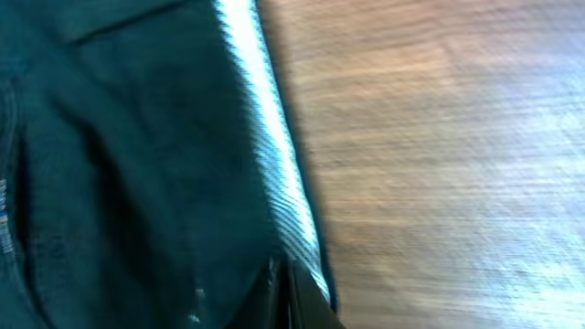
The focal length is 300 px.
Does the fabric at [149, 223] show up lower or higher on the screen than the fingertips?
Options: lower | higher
higher

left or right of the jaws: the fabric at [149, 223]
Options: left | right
left

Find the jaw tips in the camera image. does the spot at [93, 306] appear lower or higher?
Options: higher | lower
lower

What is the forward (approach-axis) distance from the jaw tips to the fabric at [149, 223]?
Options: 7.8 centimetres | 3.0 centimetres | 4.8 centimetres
3.0 centimetres

